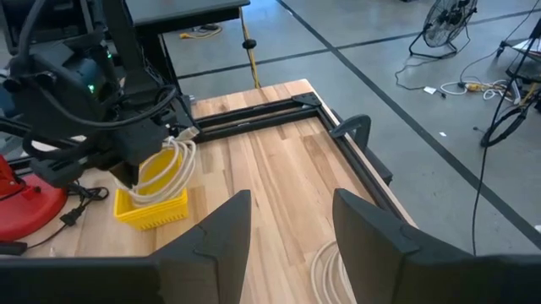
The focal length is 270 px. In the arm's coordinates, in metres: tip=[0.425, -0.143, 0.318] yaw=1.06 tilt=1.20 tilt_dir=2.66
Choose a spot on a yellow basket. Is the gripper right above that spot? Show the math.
Yellow basket: at (147, 218)
Spot straight below the gripper: below the image
Gap right in the image ~ -0.233 m
Gap up in the image ~ 0.199 m
Image right, in the arm's axes = (cos(yaw), sin(yaw)) = (cos(1.06), sin(1.06)) = (0.489, 0.872)
Image up, in the arm's axes = (-sin(yaw), cos(yaw)) = (-0.872, 0.489)
Move = gap right * image right + gap up * image up = -0.233 * (0.489, 0.872) + 0.199 * (-0.872, 0.489) = (-0.287, -0.106) m
Goal = tip + move = (0.425, -0.143) + (-0.287, -0.106) = (0.138, -0.249) m
Distance to move = sqrt((-0.287)**2 + (-0.106)**2) = 0.306 m
Lined up (within 0.02 m)? 0.306 >= 0.02, so no
